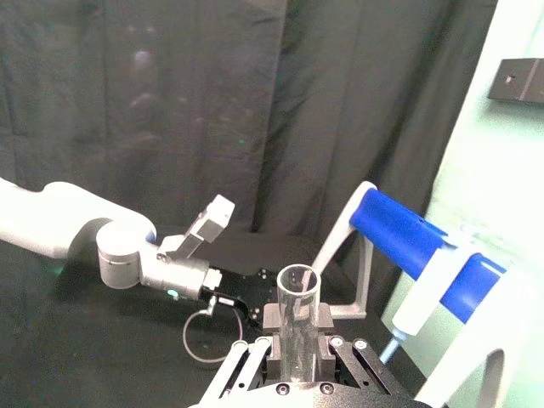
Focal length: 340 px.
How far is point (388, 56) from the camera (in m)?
0.82
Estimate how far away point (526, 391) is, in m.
0.68
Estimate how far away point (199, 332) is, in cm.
53.9
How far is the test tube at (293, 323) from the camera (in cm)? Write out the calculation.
True size ≈ 1.8 cm
Edges: (280, 323), (317, 323)
Size in the image = 317 - 280 = 37 px
Depth = focal length × true size / size in the image = 340 × 1.8 / 37 = 16.5 cm
